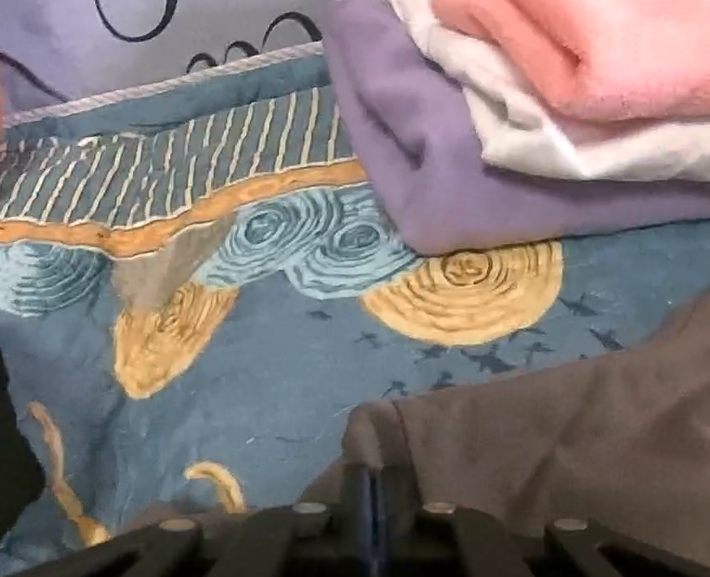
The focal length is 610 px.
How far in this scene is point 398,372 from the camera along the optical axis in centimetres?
22.6

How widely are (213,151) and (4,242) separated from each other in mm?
143

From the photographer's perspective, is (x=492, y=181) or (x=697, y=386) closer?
(x=697, y=386)

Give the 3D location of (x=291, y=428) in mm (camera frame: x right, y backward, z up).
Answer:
(-24, -219, -51)

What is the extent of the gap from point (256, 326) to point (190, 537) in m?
0.177

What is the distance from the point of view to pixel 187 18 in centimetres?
42.4

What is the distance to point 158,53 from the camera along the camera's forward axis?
1.420 feet

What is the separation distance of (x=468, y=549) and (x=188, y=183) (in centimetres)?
31.7

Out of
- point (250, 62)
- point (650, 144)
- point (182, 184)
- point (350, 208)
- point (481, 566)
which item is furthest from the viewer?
point (250, 62)

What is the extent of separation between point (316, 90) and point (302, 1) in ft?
0.300

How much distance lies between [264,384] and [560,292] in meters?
0.129

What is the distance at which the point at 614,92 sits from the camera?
18.8cm

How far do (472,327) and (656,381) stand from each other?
7.7cm

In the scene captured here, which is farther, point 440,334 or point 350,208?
point 350,208

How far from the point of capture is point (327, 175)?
12.72 inches

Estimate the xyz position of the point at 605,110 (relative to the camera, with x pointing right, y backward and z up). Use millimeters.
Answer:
(88, -195, 64)

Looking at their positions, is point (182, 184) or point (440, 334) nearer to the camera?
point (440, 334)

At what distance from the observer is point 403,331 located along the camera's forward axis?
0.787ft

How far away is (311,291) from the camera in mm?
264

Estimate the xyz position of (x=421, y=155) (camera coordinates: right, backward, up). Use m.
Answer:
(0.028, -0.252, 0.057)

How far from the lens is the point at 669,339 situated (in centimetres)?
20.6

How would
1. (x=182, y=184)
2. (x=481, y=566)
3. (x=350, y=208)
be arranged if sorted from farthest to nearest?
(x=182, y=184) > (x=350, y=208) > (x=481, y=566)

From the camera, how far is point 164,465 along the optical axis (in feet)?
0.754
